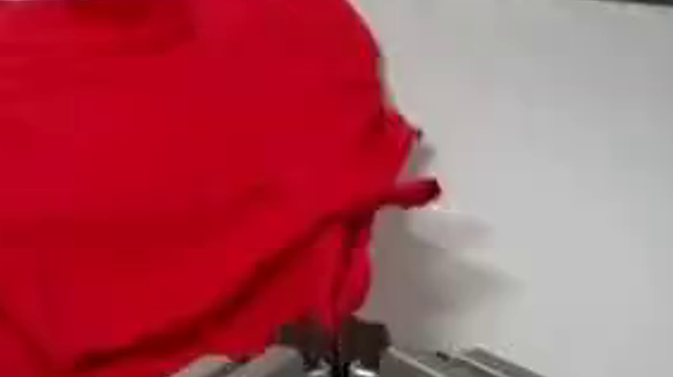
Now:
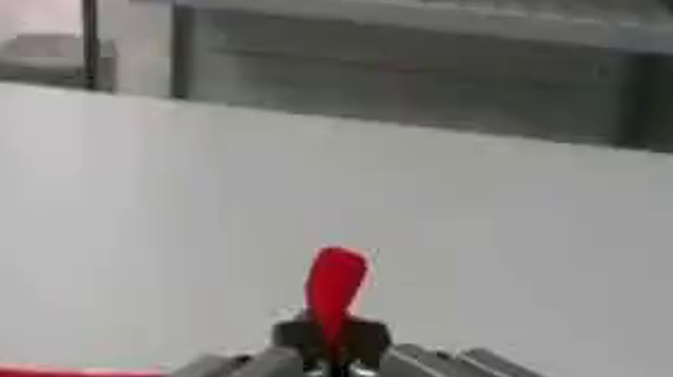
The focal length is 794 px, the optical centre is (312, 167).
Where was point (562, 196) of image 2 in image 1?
[531, 30]
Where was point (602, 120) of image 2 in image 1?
hidden
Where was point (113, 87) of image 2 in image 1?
out of view
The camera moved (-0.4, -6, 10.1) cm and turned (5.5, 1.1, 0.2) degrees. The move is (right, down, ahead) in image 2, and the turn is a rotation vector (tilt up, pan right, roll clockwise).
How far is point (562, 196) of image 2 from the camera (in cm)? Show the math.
Same point in image 1: (531, 30)
Lens distortion: small
Without the rotation = (531, 30) rotated by (-5.5, -1.1, -0.2) degrees = (512, 107)
Disparity in y = 107 - 196 = -89 px
Pixels from centre = 107 - 167 = -60 px
Depth = (focal length · move down - pixels from centre · move ahead) / disparity = (794 · (-6) - (-60) · 10.1) / (-89) = (-4764 - (-606)) / (-89) = -4158 / (-89) = 46.7 cm
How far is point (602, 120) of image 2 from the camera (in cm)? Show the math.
Same point in image 1: hidden, so can't triangulate
Depth ≈ 155.8 cm
